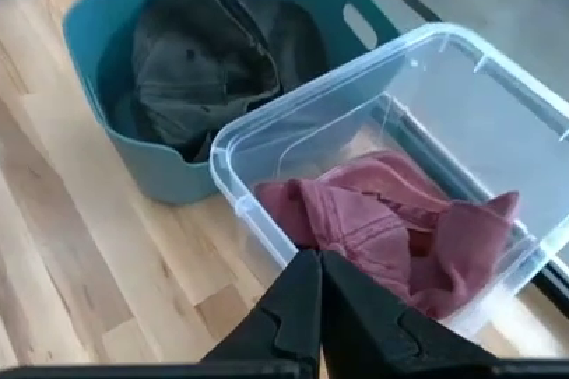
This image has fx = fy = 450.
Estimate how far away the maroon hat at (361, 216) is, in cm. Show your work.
Physical size ≈ 16.3 cm
Endpoints: (264, 183), (495, 262)
Size in pixels = √((495 - 264)² + (262 - 183)²) = 244 px
Depth = focal length × physical size / size in pixels = 450 × 16.3 / 244 = 30.1 cm
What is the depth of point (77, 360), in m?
0.347
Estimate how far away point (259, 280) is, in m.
0.395
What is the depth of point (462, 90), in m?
0.401
